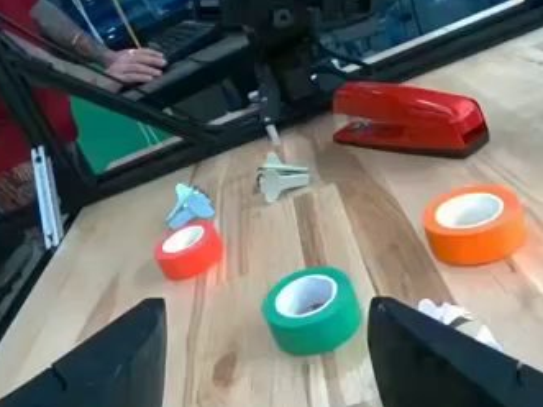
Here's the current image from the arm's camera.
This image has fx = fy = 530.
Query: How far is pixel x=202, y=266 from where the picture was taken? Answer in a sentence.
Result: As far as I can tell, pixel x=202, y=266 is 48.1 centimeters from the camera.
Query: I'd like the distance from the camera to pixel x=310, y=250. Tell me briefly.
Result: Looking through the camera, pixel x=310, y=250 is about 44.8 centimeters away.
Query: Any idea how far pixel x=202, y=266 is from pixel x=332, y=353? Tell me briefly.
Result: Pixel x=202, y=266 and pixel x=332, y=353 sit about 18.3 centimeters from each other.
Query: How much distance separates the camera from pixel x=479, y=64? Tell me briefly.
Result: Pixel x=479, y=64 appears at a camera distance of 67.2 centimeters.
Query: Checking: how far is pixel x=535, y=196 from my camera right now? Tell me briefly.
Result: Measured from the camera, pixel x=535, y=196 is 40.1 centimeters away.
Query: Tell me which of pixel x=332, y=353 and pixel x=46, y=291 is more distant from the lens. Answer in a sentence.
Result: Checking pixel x=332, y=353 against pixel x=46, y=291, the farther from the camera turns out to be pixel x=46, y=291.
